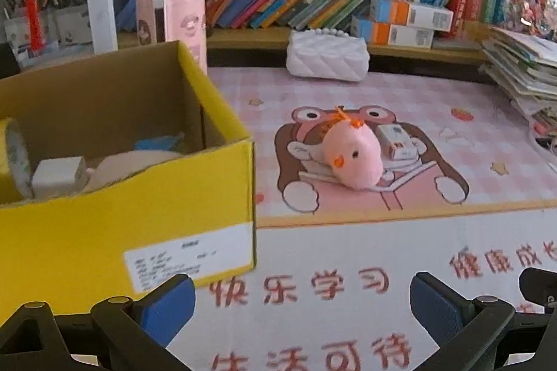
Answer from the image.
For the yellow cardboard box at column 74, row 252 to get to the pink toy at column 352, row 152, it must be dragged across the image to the right.
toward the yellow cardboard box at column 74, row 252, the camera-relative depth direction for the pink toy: closer
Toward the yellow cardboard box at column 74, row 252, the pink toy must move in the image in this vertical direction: down.
